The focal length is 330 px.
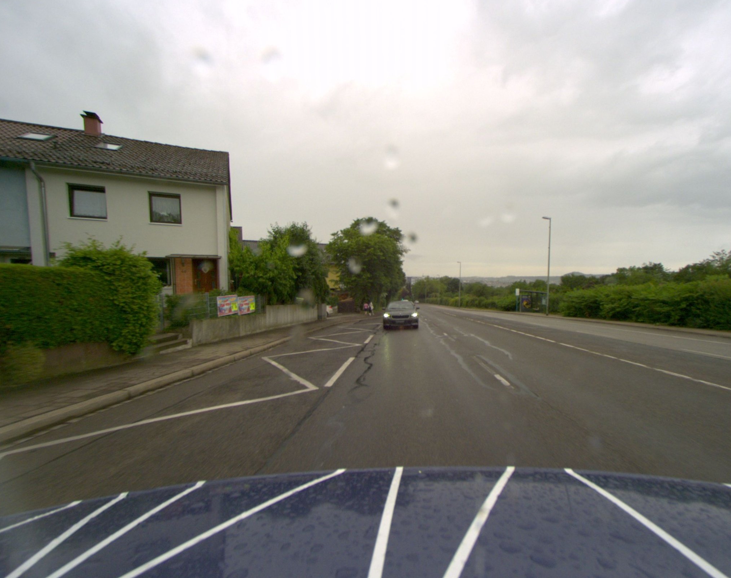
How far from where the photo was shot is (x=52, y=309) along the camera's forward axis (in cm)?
681

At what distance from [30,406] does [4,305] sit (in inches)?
68.0

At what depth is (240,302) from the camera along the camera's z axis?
14012mm

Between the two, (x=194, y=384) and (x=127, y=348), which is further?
(x=127, y=348)

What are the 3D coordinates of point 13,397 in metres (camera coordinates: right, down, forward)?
(-5.70, 1.79, 5.99)

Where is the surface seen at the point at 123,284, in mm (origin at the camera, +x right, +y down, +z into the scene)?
(-5469, -94, 8225)

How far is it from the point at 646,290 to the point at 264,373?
25.2 metres

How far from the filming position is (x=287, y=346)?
1248 cm

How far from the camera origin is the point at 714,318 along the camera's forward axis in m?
15.3

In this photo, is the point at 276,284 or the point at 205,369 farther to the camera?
the point at 276,284

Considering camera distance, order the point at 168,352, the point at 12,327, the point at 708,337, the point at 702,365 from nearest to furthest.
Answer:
the point at 12,327 < the point at 702,365 < the point at 168,352 < the point at 708,337

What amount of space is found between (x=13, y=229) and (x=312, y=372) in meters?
13.5

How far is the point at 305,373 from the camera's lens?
7770 millimetres

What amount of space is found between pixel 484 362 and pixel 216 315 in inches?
370

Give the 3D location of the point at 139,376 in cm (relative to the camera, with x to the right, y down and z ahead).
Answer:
(-473, 187, 750)

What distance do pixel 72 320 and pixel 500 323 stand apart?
19.1m

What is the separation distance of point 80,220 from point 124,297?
8758 millimetres

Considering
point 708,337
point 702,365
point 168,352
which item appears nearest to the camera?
point 702,365

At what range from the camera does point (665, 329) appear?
1662 cm

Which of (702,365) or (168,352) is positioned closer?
(702,365)

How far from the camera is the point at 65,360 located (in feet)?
23.5

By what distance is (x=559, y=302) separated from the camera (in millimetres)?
34064

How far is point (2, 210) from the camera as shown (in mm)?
13484
